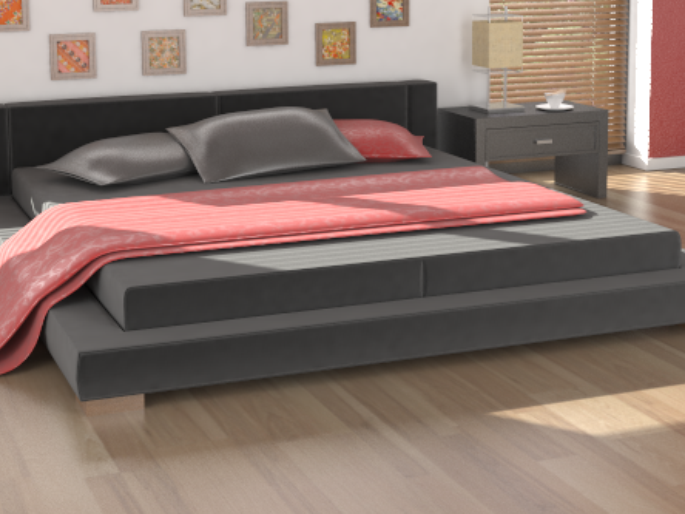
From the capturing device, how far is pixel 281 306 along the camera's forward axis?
402 centimetres

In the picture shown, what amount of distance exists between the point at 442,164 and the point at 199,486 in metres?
2.72

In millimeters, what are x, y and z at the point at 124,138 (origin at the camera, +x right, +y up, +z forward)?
(-883, 479, 5487)

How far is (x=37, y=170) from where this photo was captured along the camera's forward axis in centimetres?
565

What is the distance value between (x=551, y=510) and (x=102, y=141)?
2869 millimetres

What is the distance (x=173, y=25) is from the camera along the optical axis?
6.05 m

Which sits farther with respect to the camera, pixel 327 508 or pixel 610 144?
pixel 610 144

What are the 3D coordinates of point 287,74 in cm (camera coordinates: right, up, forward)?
(-25, 84, 630)

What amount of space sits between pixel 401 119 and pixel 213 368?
2795 millimetres

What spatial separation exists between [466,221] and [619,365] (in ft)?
2.37

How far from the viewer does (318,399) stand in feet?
12.7

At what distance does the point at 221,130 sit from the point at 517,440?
2.35m

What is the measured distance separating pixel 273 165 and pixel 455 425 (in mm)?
2034

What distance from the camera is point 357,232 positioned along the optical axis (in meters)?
4.41

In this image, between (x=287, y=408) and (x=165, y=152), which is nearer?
(x=287, y=408)

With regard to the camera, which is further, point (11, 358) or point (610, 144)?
point (610, 144)

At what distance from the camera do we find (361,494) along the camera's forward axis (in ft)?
10.6

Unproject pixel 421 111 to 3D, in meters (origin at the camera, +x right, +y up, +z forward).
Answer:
(0.37, 0.68, 6.39)

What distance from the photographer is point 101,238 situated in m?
4.23

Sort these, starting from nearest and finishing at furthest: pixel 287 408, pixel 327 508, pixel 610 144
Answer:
pixel 327 508, pixel 287 408, pixel 610 144

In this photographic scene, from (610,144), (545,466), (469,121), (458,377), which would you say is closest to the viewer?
(545,466)

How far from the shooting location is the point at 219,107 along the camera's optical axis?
6021 millimetres

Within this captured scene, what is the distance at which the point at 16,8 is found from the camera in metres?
5.76
